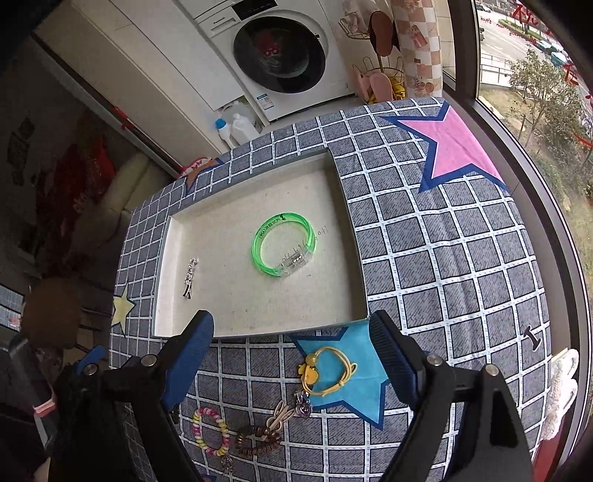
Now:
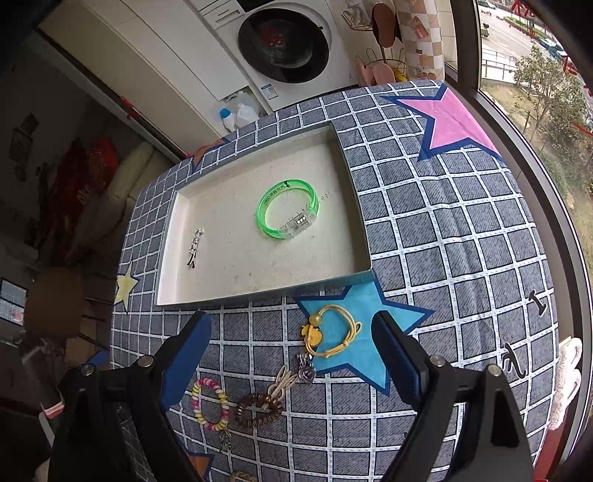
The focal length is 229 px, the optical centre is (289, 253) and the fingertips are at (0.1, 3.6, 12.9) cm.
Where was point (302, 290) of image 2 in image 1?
[299, 332]
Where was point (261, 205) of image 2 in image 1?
[256, 239]
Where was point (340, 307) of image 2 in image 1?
[335, 349]
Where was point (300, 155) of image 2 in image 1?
[295, 183]
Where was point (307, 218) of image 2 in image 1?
[303, 257]
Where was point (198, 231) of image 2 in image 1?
[193, 261]
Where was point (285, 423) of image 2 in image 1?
[283, 452]
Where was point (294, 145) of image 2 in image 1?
[289, 172]
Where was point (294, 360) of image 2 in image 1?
[291, 396]
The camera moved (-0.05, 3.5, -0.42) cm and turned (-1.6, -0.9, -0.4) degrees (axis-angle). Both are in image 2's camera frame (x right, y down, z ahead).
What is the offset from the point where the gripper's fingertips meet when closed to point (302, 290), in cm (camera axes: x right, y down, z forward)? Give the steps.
Match in image 1: (299, 332)
Lens distortion: too large to triangulate
Depth by eye ≈ 21.7 cm
Right of the camera = (x - centre x) * depth / focal length = (302 - 289) * 21.7 / 229 = 1.2 cm
Down from the camera = (y - centre y) * depth / focal length = (290 - 253) * 21.7 / 229 = 3.5 cm
Offset = (right, down, depth) - fingertips = (1.2, 3.5, 21.7) - (0.1, 3.6, 12.9) = (1.1, -0.1, 8.8) cm
If I closed now, would that point be between the fingertips? no
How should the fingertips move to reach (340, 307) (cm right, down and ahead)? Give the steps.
Match in image 1: (335, 349)
Lens distortion: too large to triangulate
Depth by eye ≈ 20.4 cm
Right of the camera ≈ 4.6 cm
Down from the camera ≈ 5.0 cm
Offset = (right, down, depth) - fingertips = (4.6, 5.0, 20.4) - (0.1, 3.6, 12.9) = (4.5, 1.4, 7.5) cm
If I closed now, would that point be between the fingertips? no
